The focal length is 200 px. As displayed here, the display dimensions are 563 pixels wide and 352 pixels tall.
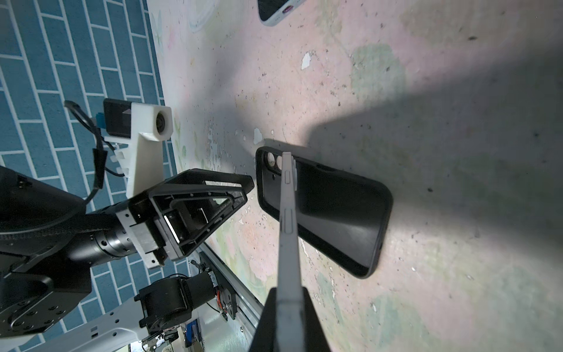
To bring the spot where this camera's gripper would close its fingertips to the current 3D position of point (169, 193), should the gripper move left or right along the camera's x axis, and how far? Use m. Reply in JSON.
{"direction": "left", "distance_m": 0.096}

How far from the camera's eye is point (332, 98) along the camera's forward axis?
153 mm

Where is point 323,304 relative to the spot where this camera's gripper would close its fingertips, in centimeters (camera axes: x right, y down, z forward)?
(4.0, 6.4, 10.9)

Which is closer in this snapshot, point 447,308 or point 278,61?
point 447,308

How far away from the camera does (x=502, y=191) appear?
0.093 metres

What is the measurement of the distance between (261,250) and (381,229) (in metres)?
0.189

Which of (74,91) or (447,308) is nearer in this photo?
(447,308)

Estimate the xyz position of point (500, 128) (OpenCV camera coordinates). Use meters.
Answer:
(0.097, -0.024, 0.090)

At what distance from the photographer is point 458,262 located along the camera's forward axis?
111mm

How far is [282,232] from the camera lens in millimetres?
94

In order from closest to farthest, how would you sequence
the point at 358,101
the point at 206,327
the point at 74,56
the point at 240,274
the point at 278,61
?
the point at 358,101 → the point at 278,61 → the point at 240,274 → the point at 74,56 → the point at 206,327

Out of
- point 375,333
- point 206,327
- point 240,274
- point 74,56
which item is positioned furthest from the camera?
point 206,327

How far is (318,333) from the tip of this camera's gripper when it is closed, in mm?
30

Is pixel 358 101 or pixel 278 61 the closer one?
pixel 358 101

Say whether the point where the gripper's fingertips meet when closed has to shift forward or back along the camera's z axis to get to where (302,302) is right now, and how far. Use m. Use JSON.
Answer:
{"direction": "back", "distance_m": 0.024}

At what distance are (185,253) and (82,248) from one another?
0.100m

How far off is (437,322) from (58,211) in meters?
0.285

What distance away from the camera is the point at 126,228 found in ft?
0.528

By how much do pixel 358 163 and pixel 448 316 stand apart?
0.103 m

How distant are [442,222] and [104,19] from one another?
2.559 feet

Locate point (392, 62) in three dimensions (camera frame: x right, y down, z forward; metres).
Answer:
(0.063, -0.068, 0.118)

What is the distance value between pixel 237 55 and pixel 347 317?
0.290 metres

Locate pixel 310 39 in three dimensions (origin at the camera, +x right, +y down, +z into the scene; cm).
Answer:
(1.9, -10.8, 15.8)

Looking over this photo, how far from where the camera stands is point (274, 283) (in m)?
0.275

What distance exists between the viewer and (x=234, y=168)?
1.000 ft

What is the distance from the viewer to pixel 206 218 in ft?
0.697

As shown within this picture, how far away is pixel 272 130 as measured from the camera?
21.5 cm
